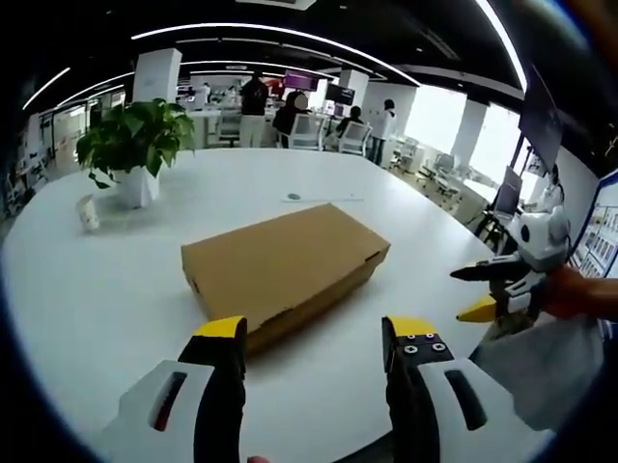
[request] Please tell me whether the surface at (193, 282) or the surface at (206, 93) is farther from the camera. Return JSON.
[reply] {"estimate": "surface at (206, 93)"}
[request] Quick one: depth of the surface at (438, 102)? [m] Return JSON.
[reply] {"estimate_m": 3.91}
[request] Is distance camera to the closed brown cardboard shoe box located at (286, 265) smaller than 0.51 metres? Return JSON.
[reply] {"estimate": true}
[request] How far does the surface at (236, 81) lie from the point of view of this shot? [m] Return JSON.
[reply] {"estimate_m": 4.85}
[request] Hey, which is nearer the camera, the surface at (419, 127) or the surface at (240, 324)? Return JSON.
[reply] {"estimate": "surface at (240, 324)"}
